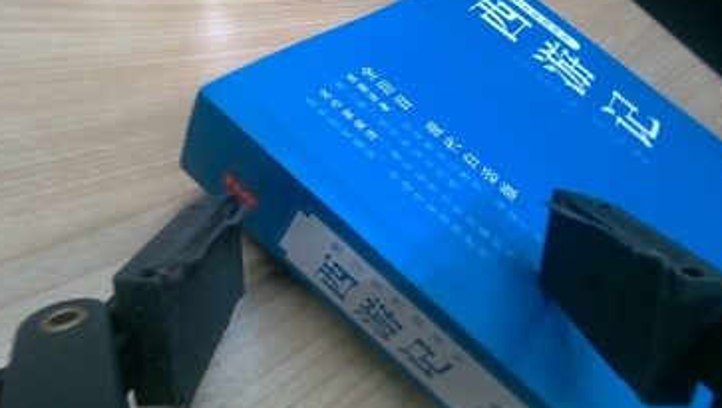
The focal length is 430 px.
Q: Distance from camera: which is greater, the surface at 659,371 or the surface at 305,407?
A: the surface at 305,407
Q: Give me the depth of the surface at 142,146. (Unit: centimetres)
A: 13.1 cm
Q: Which one is less deep in the scene, the surface at 589,168 or the surface at 717,142?
A: the surface at 589,168
Q: Find the depth of the surface at 452,86. (Unit: centimetres)
A: 13.6 cm
Q: what is distance of the surface at 547,381 to the camera
(Unit: centimetres)
A: 8.3 cm
Q: need distance the surface at 305,407 to the surface at 452,86
(Unit: centimetres)
A: 10.2 cm
